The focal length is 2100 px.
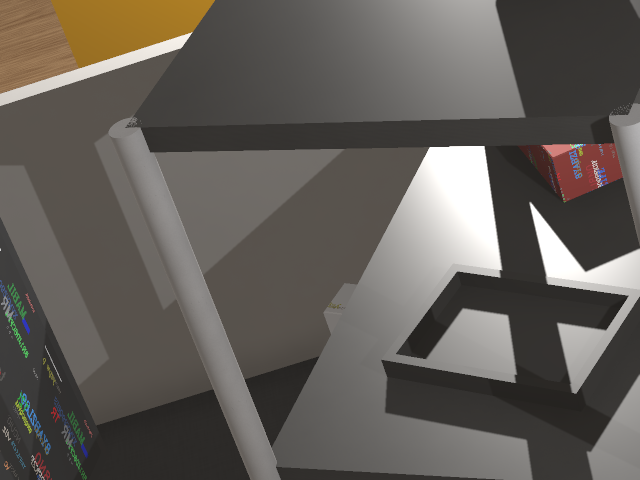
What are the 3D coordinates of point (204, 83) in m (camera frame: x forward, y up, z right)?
(1.190, 0.089, -0.066)

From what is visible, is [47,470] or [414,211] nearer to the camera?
[414,211]

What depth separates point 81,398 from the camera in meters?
1.656

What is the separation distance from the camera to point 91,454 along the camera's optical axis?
65.50 inches

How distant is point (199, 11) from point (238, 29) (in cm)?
150.6

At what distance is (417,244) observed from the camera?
1.466 metres

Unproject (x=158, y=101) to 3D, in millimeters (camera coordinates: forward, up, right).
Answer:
(1189, 79, -92)

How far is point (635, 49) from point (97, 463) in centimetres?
73.0

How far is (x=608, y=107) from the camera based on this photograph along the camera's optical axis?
1.055 meters

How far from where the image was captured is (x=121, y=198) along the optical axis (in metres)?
1.746

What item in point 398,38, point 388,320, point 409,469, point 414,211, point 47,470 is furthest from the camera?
point 47,470

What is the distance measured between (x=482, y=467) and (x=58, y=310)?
630 mm

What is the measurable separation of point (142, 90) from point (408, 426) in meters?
0.490

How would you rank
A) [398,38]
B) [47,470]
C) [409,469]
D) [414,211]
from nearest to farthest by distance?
[398,38], [409,469], [414,211], [47,470]

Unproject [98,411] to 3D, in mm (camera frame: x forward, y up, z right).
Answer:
(1865, -153, -197)

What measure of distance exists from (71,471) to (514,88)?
665mm

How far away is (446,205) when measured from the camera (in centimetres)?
149.4

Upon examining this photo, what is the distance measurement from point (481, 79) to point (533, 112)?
1.97 inches

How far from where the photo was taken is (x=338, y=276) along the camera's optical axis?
1.817 meters

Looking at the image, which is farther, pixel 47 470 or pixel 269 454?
pixel 47 470

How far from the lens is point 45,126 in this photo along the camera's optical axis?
1.699m

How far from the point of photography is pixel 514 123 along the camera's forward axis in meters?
1.074

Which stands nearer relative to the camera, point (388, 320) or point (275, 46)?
point (275, 46)
